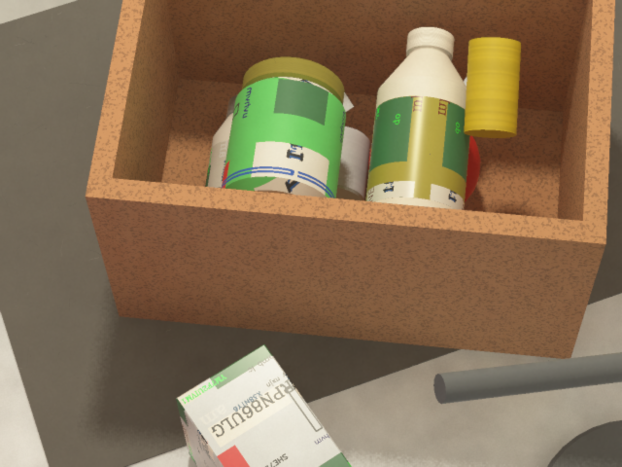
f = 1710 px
230 cm — is the cylinder seen at x=492, y=88 closer than that to the camera?
Yes
How far into the scene is the bottle seen at x=421, y=128, counting from the camera in centimetres? Number only.
104.9
What's the straight distance from the bottle seen at x=421, y=128 over to the jar seen at x=287, y=129 in centimetres? Number only.
8.2
the depth at the surface at x=300, y=456 in centimetres? Number only.
99.4
What's the depth of the jar seen at x=287, y=129 in this frame in centimetres? Number only.
104.2
